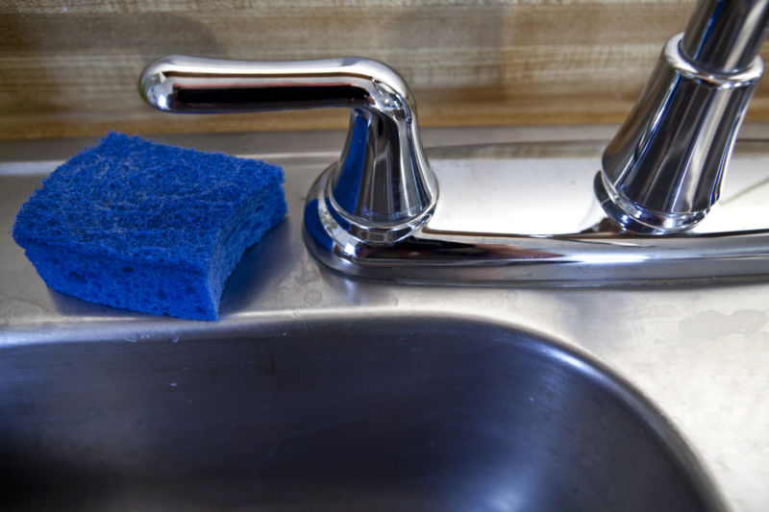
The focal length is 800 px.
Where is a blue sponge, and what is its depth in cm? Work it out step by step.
Position in the image: (148, 224)
Endpoints: (13, 237), (285, 210)
Size in the image = √((285 - 13)² + (237 - 210)²) = 273 px
True size ≈ 11.2 cm
Depth = focal length · true size / size in the image = 800 · 11.2 / 273 = 32.8 cm
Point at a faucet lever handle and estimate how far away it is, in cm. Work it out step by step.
Position in the image: (369, 150)
Endpoints: (164, 58), (435, 184)
Size in the image = √((435 - 164)² + (184 - 58)²) = 299 px
True size ≈ 11.3 cm
Depth = focal length · true size / size in the image = 800 · 11.3 / 299 = 30.2 cm
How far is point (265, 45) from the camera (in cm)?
39.9
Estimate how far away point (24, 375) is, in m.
0.33
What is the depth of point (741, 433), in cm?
30.4
